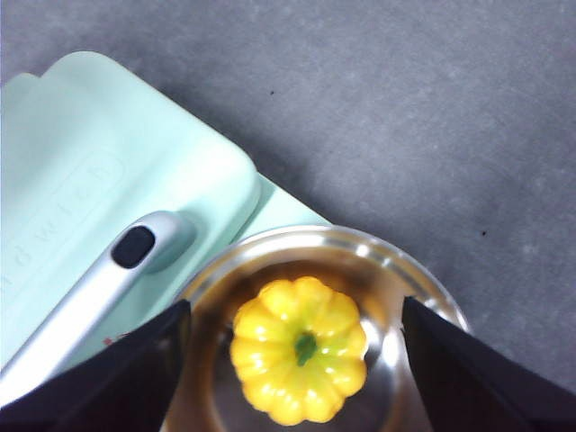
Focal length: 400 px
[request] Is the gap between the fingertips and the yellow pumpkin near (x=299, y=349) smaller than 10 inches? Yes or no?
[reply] yes
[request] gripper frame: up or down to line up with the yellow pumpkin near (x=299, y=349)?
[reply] down
